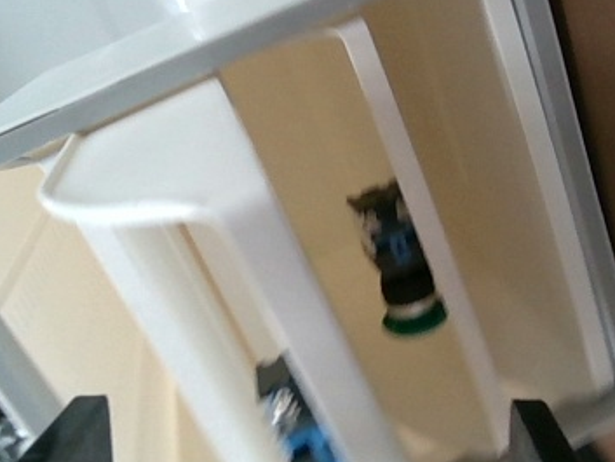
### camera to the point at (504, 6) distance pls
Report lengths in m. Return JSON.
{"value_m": 0.290}

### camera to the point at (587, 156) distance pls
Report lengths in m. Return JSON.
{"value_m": 0.328}

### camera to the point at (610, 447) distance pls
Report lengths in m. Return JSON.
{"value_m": 0.480}

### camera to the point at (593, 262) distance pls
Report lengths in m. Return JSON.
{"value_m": 0.339}

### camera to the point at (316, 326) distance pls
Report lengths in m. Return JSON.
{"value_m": 0.170}

